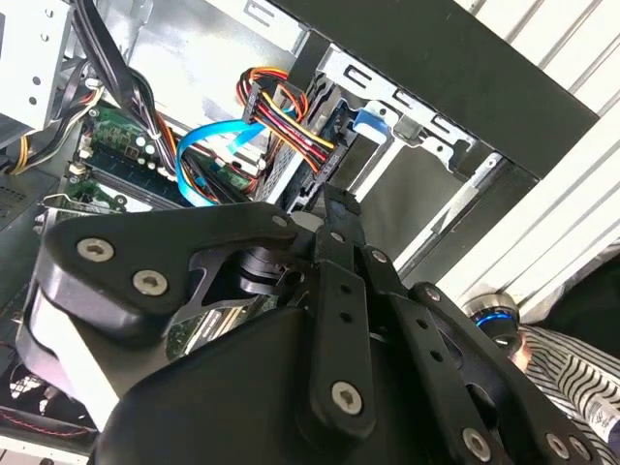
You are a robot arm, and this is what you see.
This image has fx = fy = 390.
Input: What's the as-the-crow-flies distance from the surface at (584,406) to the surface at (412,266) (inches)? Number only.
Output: 26.3
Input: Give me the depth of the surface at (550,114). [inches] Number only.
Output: 6.6
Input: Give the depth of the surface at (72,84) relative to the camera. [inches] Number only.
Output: 9.6
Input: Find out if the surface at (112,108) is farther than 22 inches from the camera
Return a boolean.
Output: false
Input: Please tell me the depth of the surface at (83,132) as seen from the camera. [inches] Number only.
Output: 12.7
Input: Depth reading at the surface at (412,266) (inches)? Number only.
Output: 8.6
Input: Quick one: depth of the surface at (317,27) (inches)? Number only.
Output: 5.8
